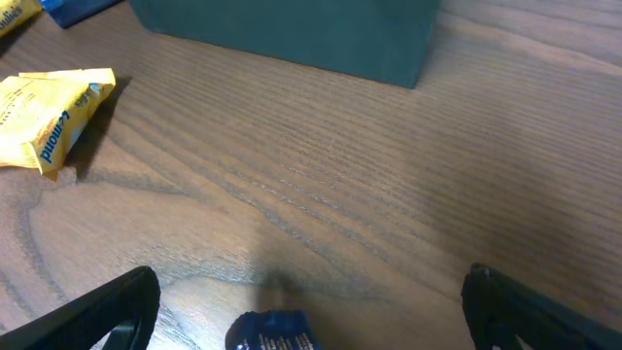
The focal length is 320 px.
range to the box @ (291,35) from gripper tips = 15 centimeters.
the blue packet @ (272,333) depth value = 12 centimeters.
in-hand camera vertical offset from the gripper's centerline to the blue packet @ (272,333) = 3 centimeters down.
